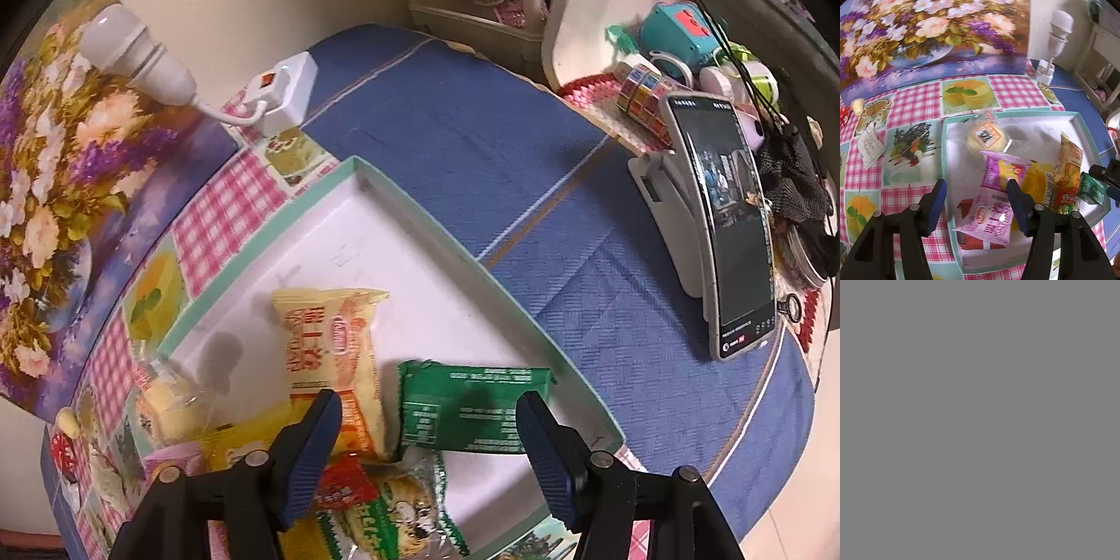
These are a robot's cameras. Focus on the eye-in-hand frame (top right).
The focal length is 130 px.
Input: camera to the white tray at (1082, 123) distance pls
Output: 23.2 centimeters.
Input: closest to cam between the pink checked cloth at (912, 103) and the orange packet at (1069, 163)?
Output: The orange packet.
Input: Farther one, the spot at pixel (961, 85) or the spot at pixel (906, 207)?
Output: The spot at pixel (961, 85).
